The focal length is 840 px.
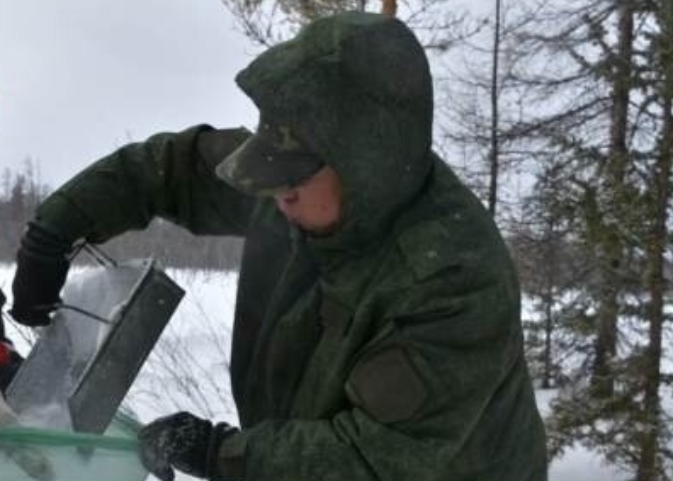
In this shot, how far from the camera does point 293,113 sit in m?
1.85

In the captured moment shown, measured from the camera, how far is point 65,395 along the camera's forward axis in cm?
228

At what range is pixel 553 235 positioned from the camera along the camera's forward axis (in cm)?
1021

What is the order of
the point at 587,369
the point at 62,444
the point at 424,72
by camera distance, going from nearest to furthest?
the point at 62,444 < the point at 424,72 < the point at 587,369

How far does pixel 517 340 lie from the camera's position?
80.3 inches

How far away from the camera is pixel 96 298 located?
2.46m

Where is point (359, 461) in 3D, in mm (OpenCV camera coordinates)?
(50, 479, 1795)

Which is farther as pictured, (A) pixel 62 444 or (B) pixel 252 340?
(B) pixel 252 340

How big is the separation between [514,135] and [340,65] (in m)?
11.3

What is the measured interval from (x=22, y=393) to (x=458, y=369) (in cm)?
133

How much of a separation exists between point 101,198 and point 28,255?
268 mm

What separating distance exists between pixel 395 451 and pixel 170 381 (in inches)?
198

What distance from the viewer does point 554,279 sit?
12.2m

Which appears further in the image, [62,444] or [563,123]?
[563,123]

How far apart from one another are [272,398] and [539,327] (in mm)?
8656

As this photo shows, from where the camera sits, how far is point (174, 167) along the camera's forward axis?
248 centimetres

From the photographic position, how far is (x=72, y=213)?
240 cm

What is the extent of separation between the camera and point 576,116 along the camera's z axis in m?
12.3

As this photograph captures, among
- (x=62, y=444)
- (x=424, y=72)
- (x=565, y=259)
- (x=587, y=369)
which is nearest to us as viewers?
(x=62, y=444)

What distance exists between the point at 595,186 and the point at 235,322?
530 cm

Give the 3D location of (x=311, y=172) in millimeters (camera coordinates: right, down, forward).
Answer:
(-57, -152, 1903)

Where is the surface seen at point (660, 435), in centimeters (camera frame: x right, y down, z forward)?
(262, 159, 687)

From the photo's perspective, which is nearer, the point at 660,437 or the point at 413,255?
the point at 413,255
